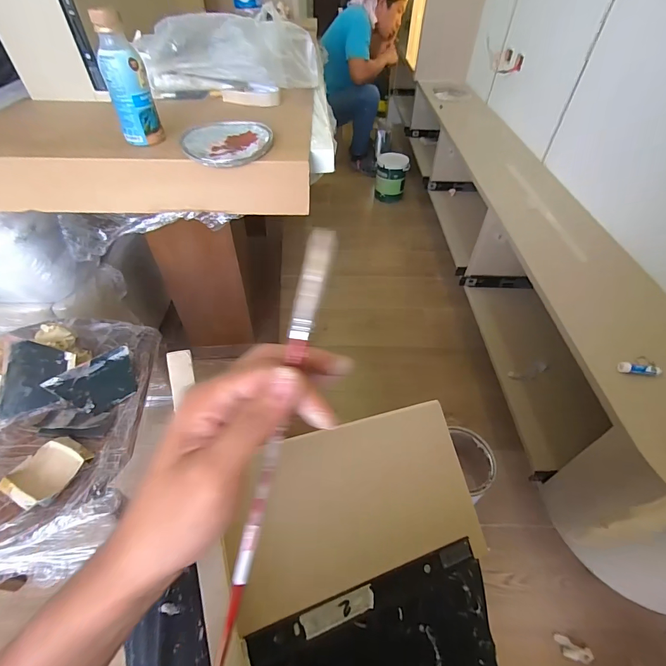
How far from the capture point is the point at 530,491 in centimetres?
89.9

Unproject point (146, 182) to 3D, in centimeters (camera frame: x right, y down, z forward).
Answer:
(-31.2, -25.3, 59.9)

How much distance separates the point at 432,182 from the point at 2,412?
171.0 centimetres

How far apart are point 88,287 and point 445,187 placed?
150.0 cm

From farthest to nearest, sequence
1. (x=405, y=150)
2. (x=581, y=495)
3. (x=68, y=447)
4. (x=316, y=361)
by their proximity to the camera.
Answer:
(x=405, y=150) > (x=581, y=495) > (x=68, y=447) > (x=316, y=361)

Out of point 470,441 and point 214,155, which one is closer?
point 214,155

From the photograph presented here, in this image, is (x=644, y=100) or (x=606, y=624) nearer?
(x=606, y=624)

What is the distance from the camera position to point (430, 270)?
1688 mm

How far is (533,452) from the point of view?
843mm

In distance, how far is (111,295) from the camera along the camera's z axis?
1014 mm

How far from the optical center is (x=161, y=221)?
0.707 metres

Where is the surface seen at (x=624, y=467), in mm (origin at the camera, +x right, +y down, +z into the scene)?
(479, 221, 588)

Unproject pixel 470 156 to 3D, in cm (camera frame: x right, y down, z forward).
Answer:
(49.5, -63.4, 128.7)

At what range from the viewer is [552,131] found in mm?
1205

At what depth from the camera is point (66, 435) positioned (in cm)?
60.9

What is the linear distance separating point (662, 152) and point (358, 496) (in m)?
1.148

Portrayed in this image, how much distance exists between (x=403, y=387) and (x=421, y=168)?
4.509ft

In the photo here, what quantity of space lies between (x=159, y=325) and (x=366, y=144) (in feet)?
5.400

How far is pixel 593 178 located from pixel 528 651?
127.7 cm

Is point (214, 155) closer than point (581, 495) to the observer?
Yes

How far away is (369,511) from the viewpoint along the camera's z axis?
389 millimetres

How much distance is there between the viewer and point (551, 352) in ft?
3.348

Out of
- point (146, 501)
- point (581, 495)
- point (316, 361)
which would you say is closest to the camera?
point (146, 501)
